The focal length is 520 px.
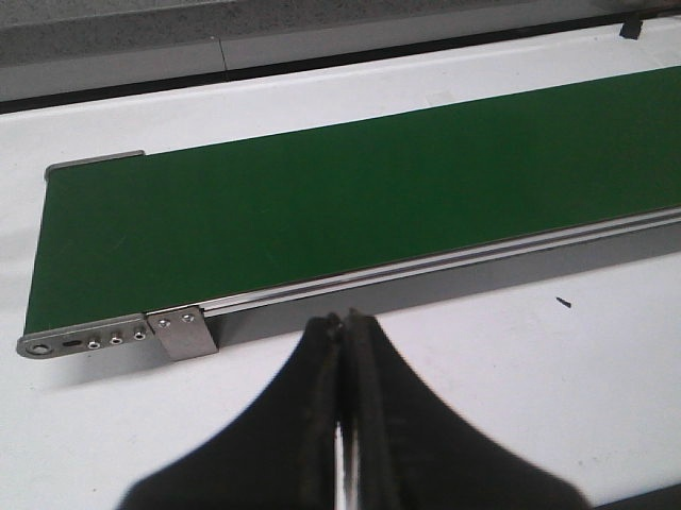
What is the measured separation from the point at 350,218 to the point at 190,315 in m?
0.132

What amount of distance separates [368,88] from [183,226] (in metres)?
0.301

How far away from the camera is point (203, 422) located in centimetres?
37.2

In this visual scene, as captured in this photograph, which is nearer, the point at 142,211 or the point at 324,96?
the point at 142,211

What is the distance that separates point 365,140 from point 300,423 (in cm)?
38.6

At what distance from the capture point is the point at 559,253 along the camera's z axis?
0.457m

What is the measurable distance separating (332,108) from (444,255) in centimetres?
26.8

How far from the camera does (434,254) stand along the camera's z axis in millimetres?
369

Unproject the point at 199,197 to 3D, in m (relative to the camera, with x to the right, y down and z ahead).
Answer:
(-0.110, -0.028, 0.406)

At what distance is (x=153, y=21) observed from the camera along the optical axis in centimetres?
52.3

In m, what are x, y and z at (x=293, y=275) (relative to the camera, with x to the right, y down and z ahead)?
(-0.033, 0.029, 0.359)

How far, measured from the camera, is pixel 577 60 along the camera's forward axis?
62.1 cm

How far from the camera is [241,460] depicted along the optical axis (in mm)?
62

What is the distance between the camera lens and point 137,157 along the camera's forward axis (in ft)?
1.416

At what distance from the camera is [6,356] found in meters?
0.402

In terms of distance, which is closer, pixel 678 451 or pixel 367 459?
pixel 367 459

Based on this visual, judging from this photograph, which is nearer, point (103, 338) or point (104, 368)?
point (103, 338)

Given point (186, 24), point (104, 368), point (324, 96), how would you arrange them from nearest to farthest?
point (104, 368) → point (186, 24) → point (324, 96)

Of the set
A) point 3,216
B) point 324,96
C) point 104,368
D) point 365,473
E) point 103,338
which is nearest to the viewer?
point 365,473

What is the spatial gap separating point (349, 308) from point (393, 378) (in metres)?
0.344

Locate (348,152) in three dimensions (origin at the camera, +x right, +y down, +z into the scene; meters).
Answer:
(0.006, -0.067, 0.433)

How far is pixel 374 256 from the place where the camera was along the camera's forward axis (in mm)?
368
